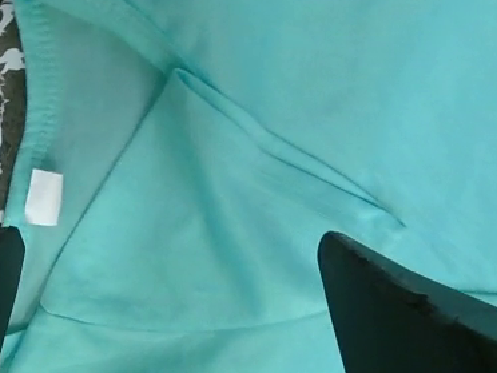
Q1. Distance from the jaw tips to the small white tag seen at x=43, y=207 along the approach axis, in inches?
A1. 2.6 in

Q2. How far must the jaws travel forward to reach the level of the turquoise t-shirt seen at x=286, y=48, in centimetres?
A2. 13.0 cm

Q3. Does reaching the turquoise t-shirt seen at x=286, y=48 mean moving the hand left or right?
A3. Right

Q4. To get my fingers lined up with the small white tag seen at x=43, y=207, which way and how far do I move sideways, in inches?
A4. 2.4 in to the left

